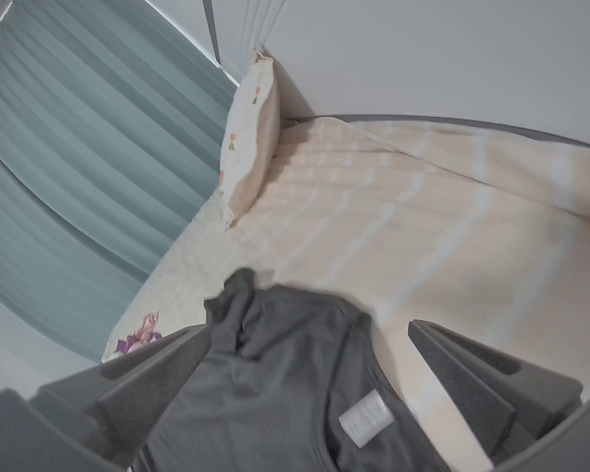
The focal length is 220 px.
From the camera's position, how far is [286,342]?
0.677ft

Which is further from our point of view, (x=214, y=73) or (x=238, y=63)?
(x=214, y=73)

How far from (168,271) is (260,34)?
0.892m

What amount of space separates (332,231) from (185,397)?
33.8 centimetres

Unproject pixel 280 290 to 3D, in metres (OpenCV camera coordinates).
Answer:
(-0.017, 0.065, 0.258)

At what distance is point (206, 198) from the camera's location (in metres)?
1.501

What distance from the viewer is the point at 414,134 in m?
0.233

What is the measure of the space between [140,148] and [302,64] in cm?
137.3

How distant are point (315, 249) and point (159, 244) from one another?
5.411 ft

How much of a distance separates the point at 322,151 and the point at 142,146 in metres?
1.372

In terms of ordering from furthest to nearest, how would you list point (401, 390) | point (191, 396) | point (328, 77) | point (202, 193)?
point (202, 193)
point (328, 77)
point (191, 396)
point (401, 390)

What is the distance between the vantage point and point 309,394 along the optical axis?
0.163m

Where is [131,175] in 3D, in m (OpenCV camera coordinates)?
(-1.122, -0.393, 1.246)

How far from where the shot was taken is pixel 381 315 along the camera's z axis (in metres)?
0.174

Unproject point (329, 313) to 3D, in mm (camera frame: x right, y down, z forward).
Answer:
(32, 73, 199)

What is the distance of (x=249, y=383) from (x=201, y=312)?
0.244m

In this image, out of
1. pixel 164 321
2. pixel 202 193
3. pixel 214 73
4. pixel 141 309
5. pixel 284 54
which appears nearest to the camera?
pixel 284 54

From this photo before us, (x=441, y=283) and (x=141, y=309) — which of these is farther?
(x=141, y=309)

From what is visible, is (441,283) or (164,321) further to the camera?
(164,321)

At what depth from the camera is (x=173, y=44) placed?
3.118ft

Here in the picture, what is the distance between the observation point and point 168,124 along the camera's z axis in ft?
3.893

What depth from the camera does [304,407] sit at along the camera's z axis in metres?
0.159

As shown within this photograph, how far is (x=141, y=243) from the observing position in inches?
58.50
